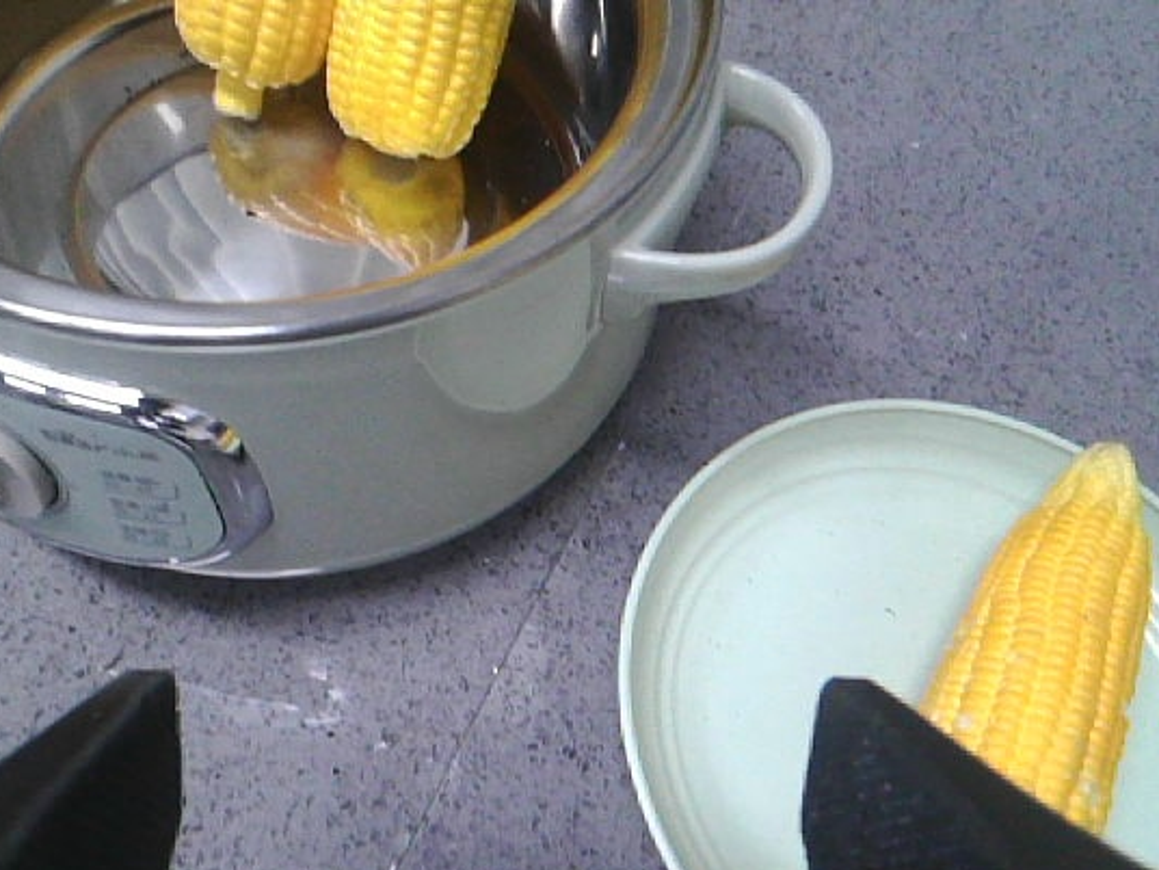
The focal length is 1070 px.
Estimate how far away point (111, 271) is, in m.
0.335
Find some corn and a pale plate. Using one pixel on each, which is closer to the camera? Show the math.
Corn: at (409, 63), depth ≈ 30.3 cm
Pale plate: at (822, 552), depth ≈ 34.2 cm
Depths: 30.3 < 34.2
Closer: corn
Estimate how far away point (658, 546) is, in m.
0.317
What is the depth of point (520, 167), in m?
0.354
